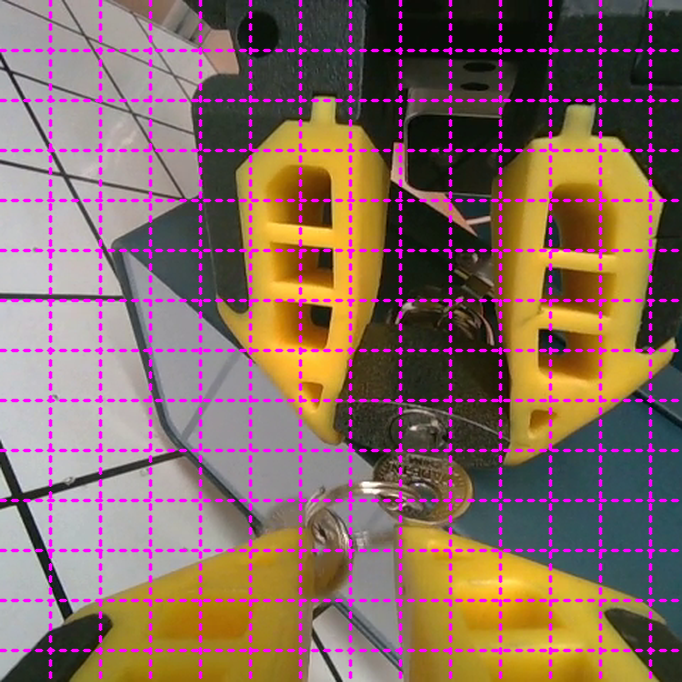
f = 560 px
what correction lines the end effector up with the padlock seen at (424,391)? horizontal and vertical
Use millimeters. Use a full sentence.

Getting the TCP in line with the padlock seen at (424,391) takes 13 millimetres right and 20 millimetres up.

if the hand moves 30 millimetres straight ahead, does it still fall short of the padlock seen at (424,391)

no

